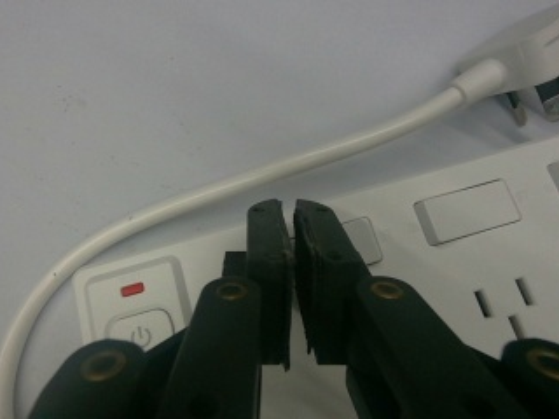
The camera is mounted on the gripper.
Estimate the camera's range to the plug at pixel (540, 44). Report lengths in centimeters.
Answer: about 12.1 cm
please estimate depth for the power strip at pixel (496, 262)
Report lengths in centimeters.
Answer: about 11.4 cm
In the actual world, the plug at pixel (540, 44) is how far from the power button at pixel (140, 334) in centimeters?
Answer: about 14.7 cm
Check whether the distance from the camera to the point at (329, 339) is below 20 cm.
Answer: yes
Work out how far the power button at pixel (140, 334) is from the camera's viewpoint. Report lengths in centimeters.
Answer: about 10.4 cm
Need depth of the point at (196, 288) from the camera. Report lengths in centimeters.
Answer: about 11.0 cm
Tell me: the point at (100, 301) or the point at (196, 21), which is nearer the camera?
Answer: the point at (100, 301)
